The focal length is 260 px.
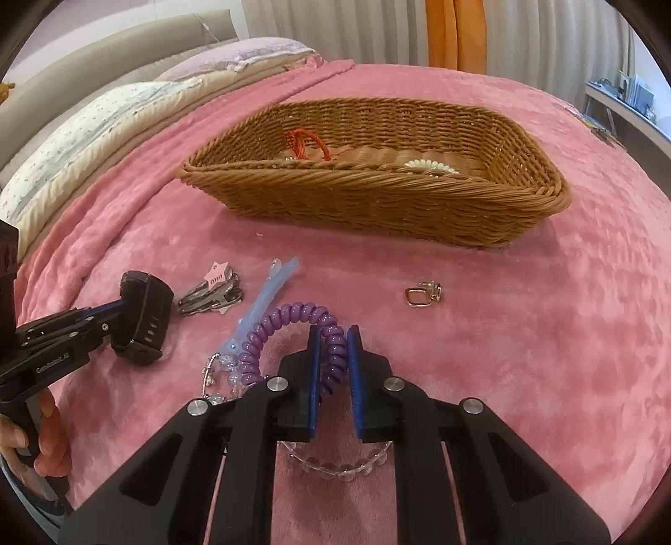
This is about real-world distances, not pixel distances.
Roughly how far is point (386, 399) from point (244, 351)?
3.21 inches

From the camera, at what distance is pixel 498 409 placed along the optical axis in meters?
0.093

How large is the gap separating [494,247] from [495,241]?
0.036ft

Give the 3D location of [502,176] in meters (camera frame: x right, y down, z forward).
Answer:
(0.145, -0.083, 0.178)

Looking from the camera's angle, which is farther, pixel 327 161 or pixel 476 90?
pixel 476 90

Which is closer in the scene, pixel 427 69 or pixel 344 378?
pixel 344 378

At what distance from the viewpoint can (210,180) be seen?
0.152 meters

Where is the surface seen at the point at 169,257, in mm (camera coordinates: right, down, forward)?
(-148, -14, 198)

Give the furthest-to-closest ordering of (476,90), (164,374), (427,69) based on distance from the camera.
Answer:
(427,69) → (476,90) → (164,374)

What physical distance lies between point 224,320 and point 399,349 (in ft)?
0.343

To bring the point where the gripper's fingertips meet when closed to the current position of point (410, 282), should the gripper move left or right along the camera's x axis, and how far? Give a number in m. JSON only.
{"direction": "right", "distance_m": 0.044}

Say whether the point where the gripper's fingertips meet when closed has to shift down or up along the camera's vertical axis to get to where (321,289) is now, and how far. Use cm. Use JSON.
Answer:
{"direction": "up", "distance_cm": 2.6}

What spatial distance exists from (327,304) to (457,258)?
0.089 metres

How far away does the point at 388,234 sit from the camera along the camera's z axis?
0.582 feet

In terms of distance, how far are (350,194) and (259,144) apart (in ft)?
0.568

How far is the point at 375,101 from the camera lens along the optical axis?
0.236m

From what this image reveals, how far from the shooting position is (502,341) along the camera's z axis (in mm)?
115

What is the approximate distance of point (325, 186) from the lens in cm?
13.2

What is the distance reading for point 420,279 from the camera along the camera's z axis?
0.150 m

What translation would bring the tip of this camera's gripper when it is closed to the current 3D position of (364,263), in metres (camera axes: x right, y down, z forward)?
(0.017, -0.042, 0.035)

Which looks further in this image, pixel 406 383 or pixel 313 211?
pixel 313 211

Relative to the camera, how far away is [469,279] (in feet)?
0.471

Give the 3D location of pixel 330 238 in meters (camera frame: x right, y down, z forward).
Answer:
(-0.003, -0.024, 0.182)

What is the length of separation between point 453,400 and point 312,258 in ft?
0.400

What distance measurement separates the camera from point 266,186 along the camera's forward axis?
145 mm

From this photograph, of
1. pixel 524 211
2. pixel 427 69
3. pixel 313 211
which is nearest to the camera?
pixel 524 211

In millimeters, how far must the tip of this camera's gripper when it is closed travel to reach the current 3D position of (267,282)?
55
